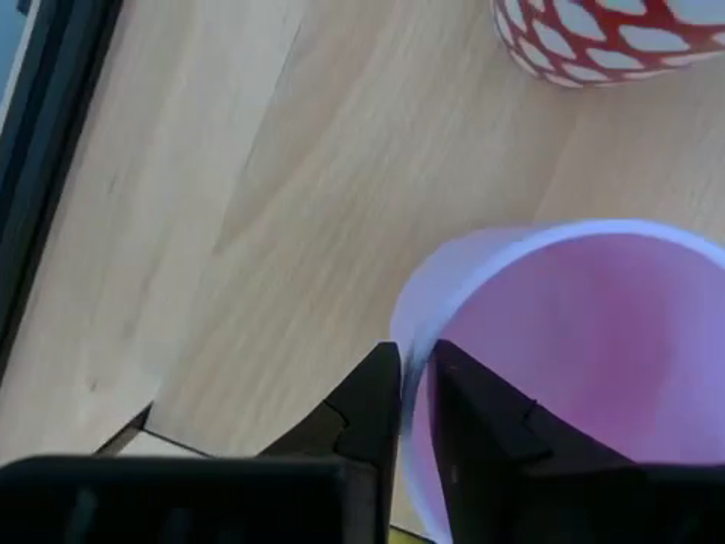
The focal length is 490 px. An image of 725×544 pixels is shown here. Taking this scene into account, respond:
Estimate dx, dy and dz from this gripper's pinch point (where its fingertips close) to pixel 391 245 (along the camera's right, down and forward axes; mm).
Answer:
(0, -31, 84)

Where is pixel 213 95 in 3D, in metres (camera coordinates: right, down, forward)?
(-0.056, -0.067, 0.186)

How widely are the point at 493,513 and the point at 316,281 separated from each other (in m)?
0.136

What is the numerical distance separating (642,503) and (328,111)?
17.7 centimetres

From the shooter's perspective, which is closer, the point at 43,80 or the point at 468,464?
the point at 468,464

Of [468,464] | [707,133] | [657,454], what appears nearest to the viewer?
[468,464]

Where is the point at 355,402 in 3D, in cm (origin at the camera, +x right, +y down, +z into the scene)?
(-0.1, 1.9, 7.2)

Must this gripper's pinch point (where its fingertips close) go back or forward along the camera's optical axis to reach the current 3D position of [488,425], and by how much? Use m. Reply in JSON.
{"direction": "back", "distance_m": 0.044}

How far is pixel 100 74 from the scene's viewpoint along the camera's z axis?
0.188 metres

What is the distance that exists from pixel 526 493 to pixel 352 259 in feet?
0.475

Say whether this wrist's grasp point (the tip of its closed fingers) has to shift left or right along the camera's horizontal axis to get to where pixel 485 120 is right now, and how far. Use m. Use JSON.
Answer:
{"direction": "right", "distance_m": 0.036}

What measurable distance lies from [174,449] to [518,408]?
0.170 meters

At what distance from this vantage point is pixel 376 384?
3.06 inches

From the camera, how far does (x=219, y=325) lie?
0.193 meters

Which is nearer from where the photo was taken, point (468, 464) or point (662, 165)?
point (468, 464)

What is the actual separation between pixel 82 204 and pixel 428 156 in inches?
5.41

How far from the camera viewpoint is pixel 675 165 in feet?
0.607

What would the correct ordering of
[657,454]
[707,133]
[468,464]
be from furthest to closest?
[707,133], [657,454], [468,464]

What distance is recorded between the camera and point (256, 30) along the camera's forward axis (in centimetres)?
19.0

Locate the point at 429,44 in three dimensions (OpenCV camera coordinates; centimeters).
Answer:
(2.6, -8.7, 18.7)

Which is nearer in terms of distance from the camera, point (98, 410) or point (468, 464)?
point (468, 464)

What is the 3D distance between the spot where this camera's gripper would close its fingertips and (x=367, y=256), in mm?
88

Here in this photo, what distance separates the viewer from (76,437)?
0.198m

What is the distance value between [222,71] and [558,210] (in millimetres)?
140

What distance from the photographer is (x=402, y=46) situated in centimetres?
18.7

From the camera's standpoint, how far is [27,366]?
0.196 meters

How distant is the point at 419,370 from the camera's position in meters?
0.092
